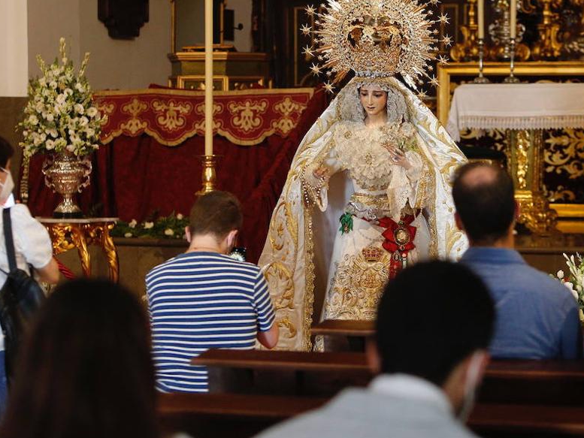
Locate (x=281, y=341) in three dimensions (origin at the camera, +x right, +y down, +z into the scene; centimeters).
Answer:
(-5, 64, 750)

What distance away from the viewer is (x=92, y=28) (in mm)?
11524

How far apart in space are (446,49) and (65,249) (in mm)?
5853

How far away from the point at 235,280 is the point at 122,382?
7.66 ft

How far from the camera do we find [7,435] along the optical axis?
2.16m

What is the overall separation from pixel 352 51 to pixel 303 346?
5.04ft

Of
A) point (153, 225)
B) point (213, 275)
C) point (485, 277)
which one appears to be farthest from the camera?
point (153, 225)

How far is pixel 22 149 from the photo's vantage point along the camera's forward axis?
407 inches

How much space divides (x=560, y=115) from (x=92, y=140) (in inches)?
119

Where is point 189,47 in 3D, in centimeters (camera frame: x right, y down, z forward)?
(-77, -128, 1077)

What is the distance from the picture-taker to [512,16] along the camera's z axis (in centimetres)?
930

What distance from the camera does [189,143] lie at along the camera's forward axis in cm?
962

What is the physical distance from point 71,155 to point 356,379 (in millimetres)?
4519

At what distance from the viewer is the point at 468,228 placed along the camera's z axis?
385 centimetres

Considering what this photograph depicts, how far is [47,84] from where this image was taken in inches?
310

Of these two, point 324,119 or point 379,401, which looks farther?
point 324,119

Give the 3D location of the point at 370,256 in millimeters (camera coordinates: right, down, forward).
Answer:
(388, 186, 7149)

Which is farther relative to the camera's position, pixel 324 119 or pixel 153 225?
pixel 153 225

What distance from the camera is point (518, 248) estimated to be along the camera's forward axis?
837 centimetres

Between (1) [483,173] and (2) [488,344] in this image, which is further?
(1) [483,173]

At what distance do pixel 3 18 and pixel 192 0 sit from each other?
323 cm

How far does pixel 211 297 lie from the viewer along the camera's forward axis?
4.47 m

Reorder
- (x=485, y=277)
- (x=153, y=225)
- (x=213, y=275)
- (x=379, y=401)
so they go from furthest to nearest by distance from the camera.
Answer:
1. (x=153, y=225)
2. (x=213, y=275)
3. (x=485, y=277)
4. (x=379, y=401)
